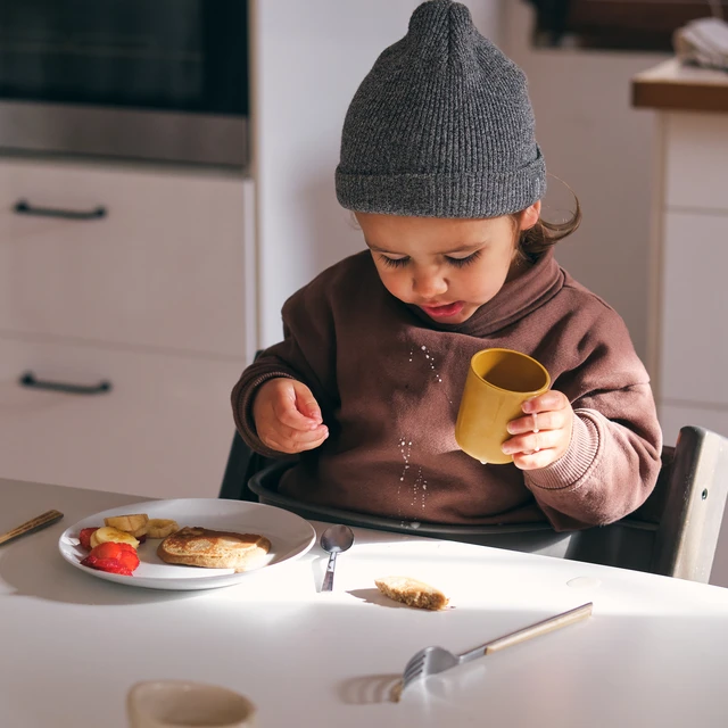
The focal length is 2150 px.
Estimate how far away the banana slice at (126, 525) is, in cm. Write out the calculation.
Opposite edges: (104, 524), (148, 521)
Actual size parallel to the image plane: about 3.7 cm
Size in pixels = sqrt((148 - 104)^2 + (524 - 521)^2) = 44 px
Distance from the camera = focal length * actual size / size in pixels = 2150 * 3.7 / 44 = 180.8 cm
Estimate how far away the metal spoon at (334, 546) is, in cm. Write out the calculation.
Opposite edges: (331, 525), (331, 591)
Actual size parallel to the image plane: about 5.5 cm
Size in pixels = 591 - 525 = 66 px
Distance from the camera = focal length * actual size / size in pixels = 2150 * 5.5 / 66 = 179.2 cm
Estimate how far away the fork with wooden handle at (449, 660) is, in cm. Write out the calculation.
Opposite edges: (401, 679), (592, 603)
Actual size parallel to the image plane: about 15.4 cm
Size in pixels = sqrt((592 - 401)^2 + (679 - 603)^2) = 206 px
Distance from the camera = focal length * actual size / size in pixels = 2150 * 15.4 / 206 = 160.7 cm
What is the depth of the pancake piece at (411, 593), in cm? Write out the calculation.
Opposite edges: (376, 580), (447, 605)
Actual size parallel to the image plane: about 6.0 cm
Size in pixels = sqrt((447 - 376)^2 + (605 - 580)^2) = 75 px
Distance from the camera = focal length * actual size / size in pixels = 2150 * 6.0 / 75 = 172.0 cm
